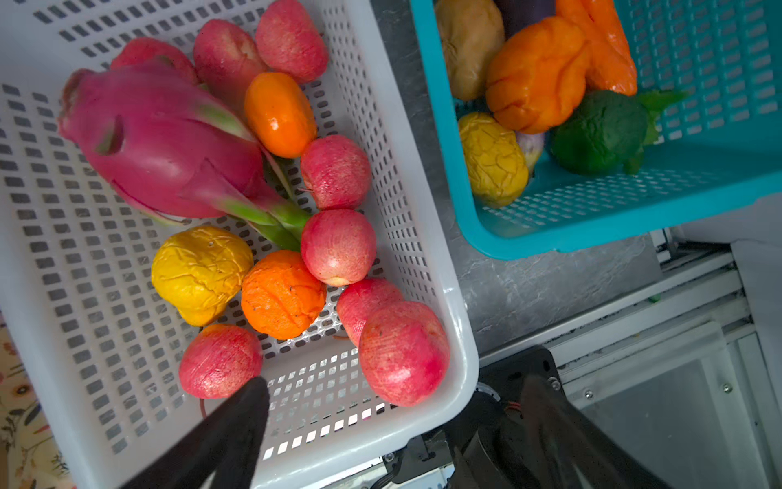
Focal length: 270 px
Which side of the photo, bottom or top, should a crop start from so that the apples disappears before the yellow fruit near (200,270)?
bottom
Which side of the oranges do I put my fingers on to slide it farther from the gripper, left or right, in the camera view?
right
Of the gripper's right or left sides in the wrist camera view, which one lacks the oranges?
right
